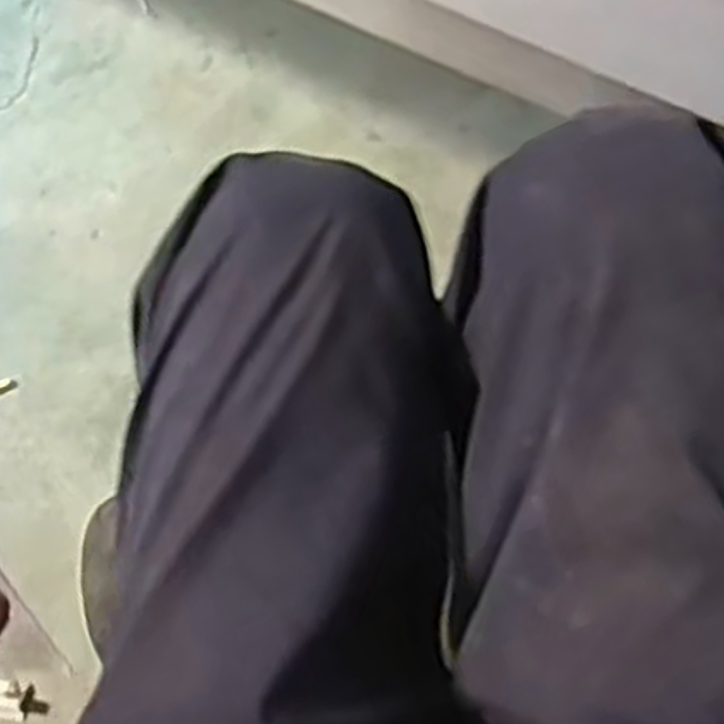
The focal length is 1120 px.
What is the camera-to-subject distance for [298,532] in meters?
0.480

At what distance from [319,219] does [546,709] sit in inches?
9.17

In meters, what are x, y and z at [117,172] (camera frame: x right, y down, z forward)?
(-0.233, -0.181, 1.043)

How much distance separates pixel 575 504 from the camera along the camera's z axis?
456mm

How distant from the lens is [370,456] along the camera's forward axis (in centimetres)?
50.4

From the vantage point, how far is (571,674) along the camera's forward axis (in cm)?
46.7

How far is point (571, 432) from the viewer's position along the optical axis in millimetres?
459

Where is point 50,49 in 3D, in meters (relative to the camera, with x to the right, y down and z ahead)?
(-0.308, -0.311, 1.069)

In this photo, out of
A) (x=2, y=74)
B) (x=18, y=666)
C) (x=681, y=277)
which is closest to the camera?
(x=681, y=277)

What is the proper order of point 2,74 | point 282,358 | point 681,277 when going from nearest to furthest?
point 681,277, point 282,358, point 2,74

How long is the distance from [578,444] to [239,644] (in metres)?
0.160

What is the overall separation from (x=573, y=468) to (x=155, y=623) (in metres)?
0.188

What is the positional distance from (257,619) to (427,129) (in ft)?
2.239

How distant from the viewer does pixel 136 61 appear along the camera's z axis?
3.495ft

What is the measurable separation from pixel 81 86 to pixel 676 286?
0.759 m

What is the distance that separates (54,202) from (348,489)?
2.113 ft

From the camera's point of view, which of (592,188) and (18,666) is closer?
(592,188)

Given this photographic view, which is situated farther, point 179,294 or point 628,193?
point 179,294

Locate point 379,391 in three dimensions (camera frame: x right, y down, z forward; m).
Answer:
(0.007, 0.013, 0.513)

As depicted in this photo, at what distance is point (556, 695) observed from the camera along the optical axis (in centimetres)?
47.2

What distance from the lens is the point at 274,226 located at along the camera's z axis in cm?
52.7

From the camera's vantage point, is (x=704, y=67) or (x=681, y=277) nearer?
(x=681, y=277)

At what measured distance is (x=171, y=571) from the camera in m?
0.488
